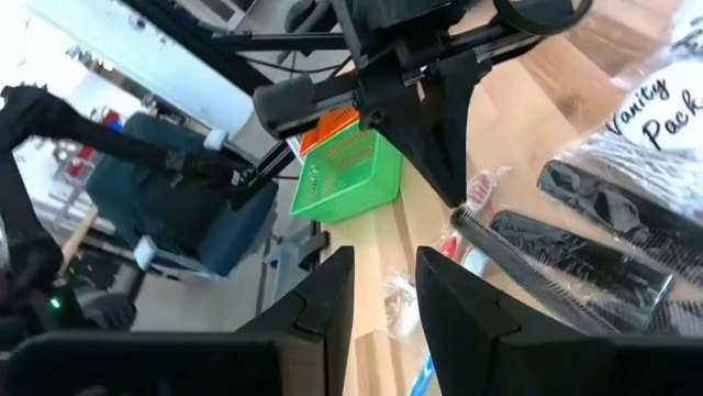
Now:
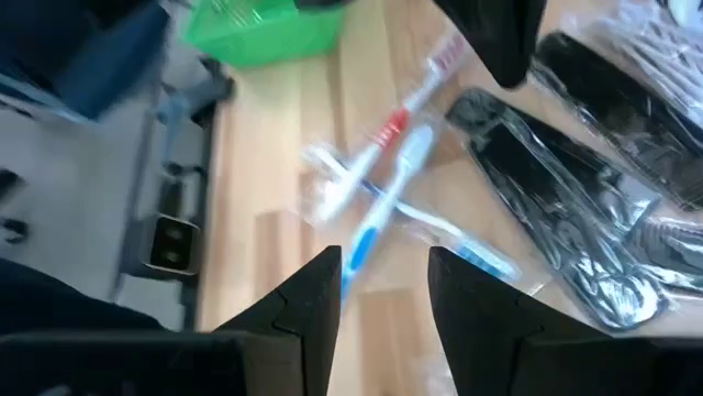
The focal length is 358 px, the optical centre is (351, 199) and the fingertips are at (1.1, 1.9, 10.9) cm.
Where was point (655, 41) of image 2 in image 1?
[630, 157]
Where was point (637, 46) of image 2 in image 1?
[620, 163]
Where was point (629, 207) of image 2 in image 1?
[651, 289]
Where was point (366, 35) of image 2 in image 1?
[418, 185]
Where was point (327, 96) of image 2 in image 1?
[397, 233]
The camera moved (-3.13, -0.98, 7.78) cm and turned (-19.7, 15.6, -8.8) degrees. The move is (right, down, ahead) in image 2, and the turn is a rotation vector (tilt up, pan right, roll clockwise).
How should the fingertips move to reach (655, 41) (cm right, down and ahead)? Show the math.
Match in image 1: (630, 157)
Lens distortion: small
Corrected for the turn = (630, 157) rotated by (19.7, -15.6, 8.8) degrees = (524, 74)
Disparity in x = 524 - 655 = -131 px
Pixels from centre = 524 - 351 = 173 px
Depth = (focal length * move right - pixels from centre * move ahead) / disparity = (358 * (-3.13) - 173 * 7.78) / (-131) = (-1120.54 - 1345.94) / (-131) = -2466.48 / (-131) = 18.8 cm
Right of the camera ~ 16.1 cm
Down from the camera ~ -8.4 cm
From the fingertips = (right, down, depth) - fingertips = (16.1, -8.4, 18.8) - (1.1, 1.9, 10.9) = (15.0, -10.3, 7.9) cm
Would the fingertips close on that exact spot? no
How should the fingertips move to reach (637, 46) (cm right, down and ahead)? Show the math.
Match in image 1: (620, 163)
Lens distortion: small
Corrected for the turn = (620, 163) rotated by (19.7, -15.6, 8.8) degrees = (514, 78)
Disparity in x = 514 - 637 = -123 px
Pixels from centre = 514 - 351 = 163 px
Depth = (focal length * move right - pixels from centre * move ahead) / disparity = (358 * (-3.13) - 163 * 7.78) / (-123) = (-1120.54 - 1268.14) / (-123) = -2388.68 / (-123) = 19.4 cm
Right of the camera ~ 15.7 cm
Down from the camera ~ -8.4 cm
From the fingertips = (right, down, depth) - fingertips = (15.7, -8.4, 19.4) - (1.1, 1.9, 10.9) = (14.6, -10.3, 8.5) cm
Would the fingertips close on that exact spot? no
